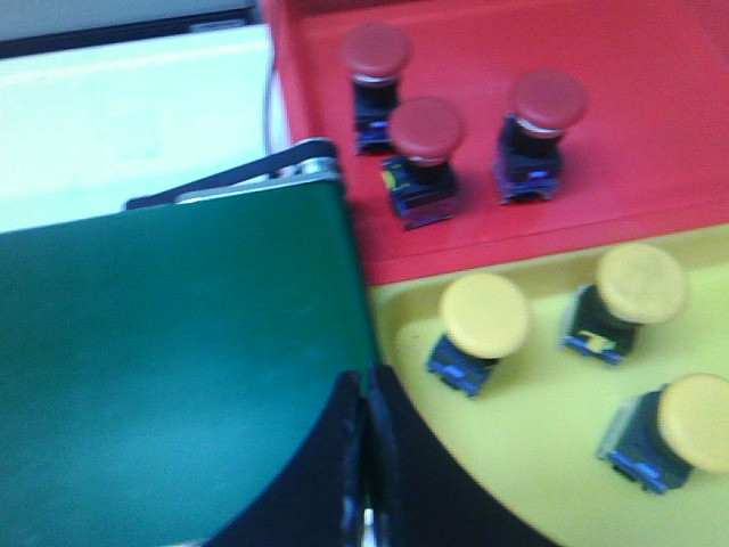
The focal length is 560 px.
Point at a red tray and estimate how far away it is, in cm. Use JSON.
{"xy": [646, 158], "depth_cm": 36.0}
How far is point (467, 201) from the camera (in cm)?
34.7
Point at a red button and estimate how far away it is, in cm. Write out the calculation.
Pixel: (550, 99)
Opposite edges: (514, 99), (587, 99)
Size in pixels = 587 - 514 = 73 px
Physical size ≈ 3.6 cm
Depth = focal length × physical size / size in pixels = 560 × 3.6 / 73 = 27.6 cm
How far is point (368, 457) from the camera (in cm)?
8.8
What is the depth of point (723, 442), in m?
0.212
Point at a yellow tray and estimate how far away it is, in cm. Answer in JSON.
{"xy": [525, 439], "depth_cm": 28.6}
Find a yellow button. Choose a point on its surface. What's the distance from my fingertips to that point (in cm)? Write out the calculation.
Where the fingertips would meet: pixel (375, 414), depth ≈ 11.7 cm
Yellow button: pixel (484, 308), depth ≈ 23.6 cm
Forward = object depth - fingertip depth = 23.6 - 11.7 = 11.9 cm
Right of the fingertips ≈ 4.9 cm
Down from the fingertips ≈ -1.2 cm
Straight-line distance = √(forward² + right² + down²) = √(11.9² + 4.9² + (-1.2)²) = 12.9 cm
